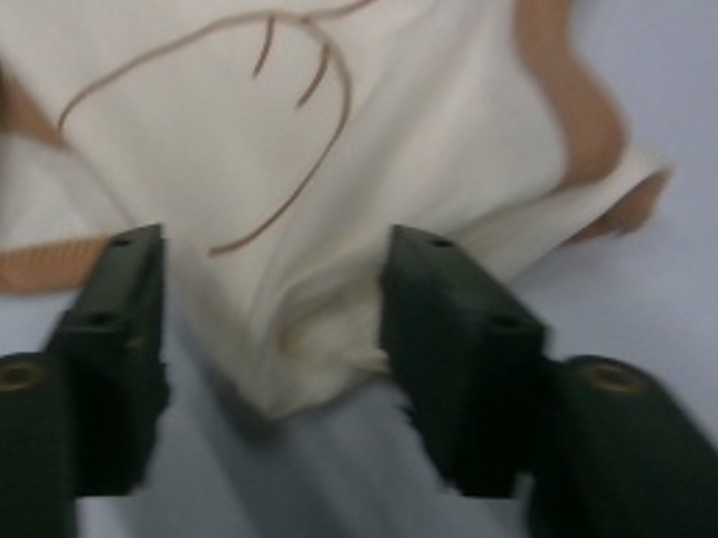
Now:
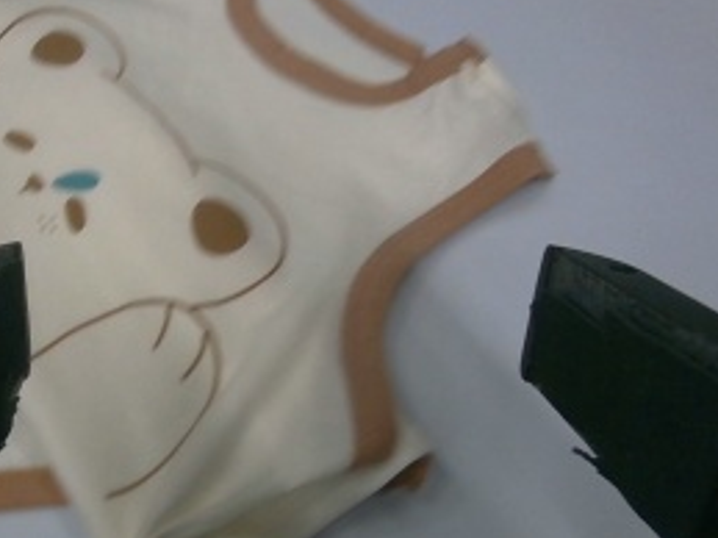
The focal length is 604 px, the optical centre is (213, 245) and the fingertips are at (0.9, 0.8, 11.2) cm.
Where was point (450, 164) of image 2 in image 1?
out of view
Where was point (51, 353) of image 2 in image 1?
[115, 85]
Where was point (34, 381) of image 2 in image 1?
[97, 115]
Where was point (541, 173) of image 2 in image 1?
out of view
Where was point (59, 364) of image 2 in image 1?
[129, 98]
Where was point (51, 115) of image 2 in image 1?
out of view
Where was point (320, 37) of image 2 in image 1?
out of view
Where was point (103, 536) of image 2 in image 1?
[211, 298]
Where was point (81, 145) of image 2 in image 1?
out of view
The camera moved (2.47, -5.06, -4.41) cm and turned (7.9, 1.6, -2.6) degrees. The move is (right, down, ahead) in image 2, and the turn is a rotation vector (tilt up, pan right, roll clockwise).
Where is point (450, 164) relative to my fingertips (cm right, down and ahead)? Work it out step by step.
Same point in image 1: out of view, so can't triangulate
Depth ≈ 22.6 cm
Right of the camera = (x − centre x) × depth / focal length = (450 − 213) × 22.6 / 604 = 8.9 cm
Down from the camera = (y − centre y) × depth / focal length = (164 − 245) × 22.6 / 604 = -3.0 cm
Offset = (right, down, depth) − fingertips = (8.9, -3.0, 22.6) − (0.9, 0.8, 11.2) = (8.0, -3.8, 11.4) cm
Between the fingers? no
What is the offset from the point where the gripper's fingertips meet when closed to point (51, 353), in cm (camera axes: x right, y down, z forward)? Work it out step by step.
Same point in image 1: (115, 85)
Lens distortion: small
Without the rotation = (115, 85) rotated by (-7.9, -1.6, 2.6) degrees = (106, 166)
Disparity in y = 166 − 353 = -187 px
Pixels from centre = 166 − 245 = -79 px
Depth = (focal length × move down − pixels from centre × move ahead) / disparity = (604 × (-5.06) − (-79) × (-4.41)) / (-187) = (-3056.24 − 348.39) / (-187) = -3404.63 / (-187) = 18.2 cm
Right of the camera = (x − centre x) × depth / focal length = (51 − 213) × 18.2 / 604 = -4.9 cm
Down from the camera = (y − centre y) × depth / focal length = (353 − 245) × 18.2 / 604 = 3.3 cm
Offset = (right, down, depth) − fingertips = (-4.9, 3.3, 18.2) − (0.9, 0.8, 11.2) = (-5.8, 2.5, 7.0) cm
Between the fingers? no
